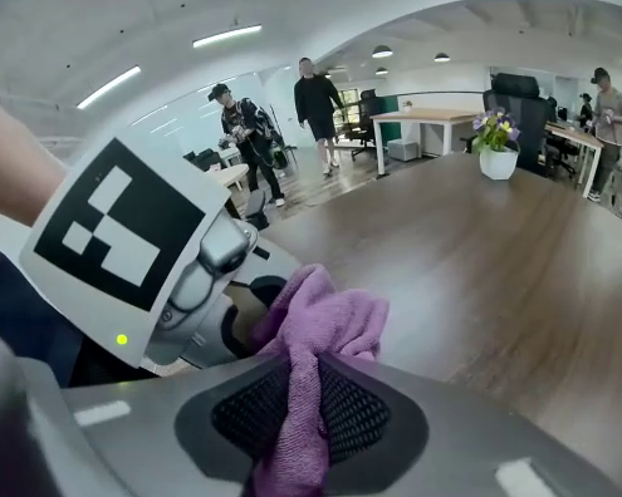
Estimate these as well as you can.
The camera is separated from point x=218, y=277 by 10.6cm.
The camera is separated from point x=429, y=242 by 24.0cm.
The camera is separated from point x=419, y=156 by 259.4cm.
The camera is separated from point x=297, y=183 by 304.1cm.
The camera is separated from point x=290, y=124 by 502.7cm.
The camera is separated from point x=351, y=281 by 22.6cm.
